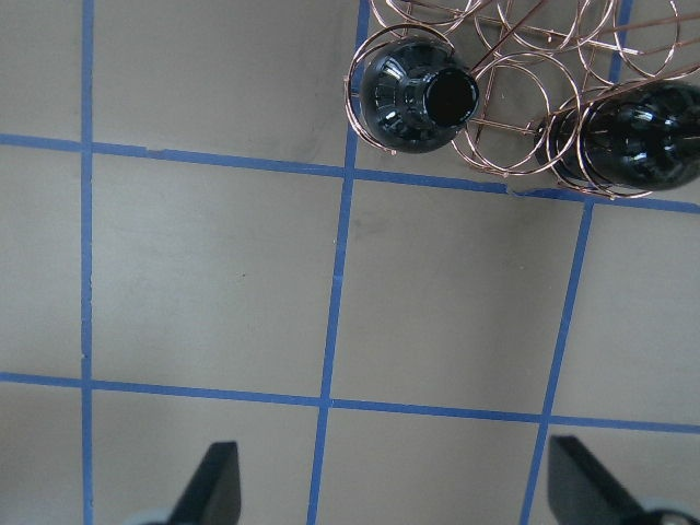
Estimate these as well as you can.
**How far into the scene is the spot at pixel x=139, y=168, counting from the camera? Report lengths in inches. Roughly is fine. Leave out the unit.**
19

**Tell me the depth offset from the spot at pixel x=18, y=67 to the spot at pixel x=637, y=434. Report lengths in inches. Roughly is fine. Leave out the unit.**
4

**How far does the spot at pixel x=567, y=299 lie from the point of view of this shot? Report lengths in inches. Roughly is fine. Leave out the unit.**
20

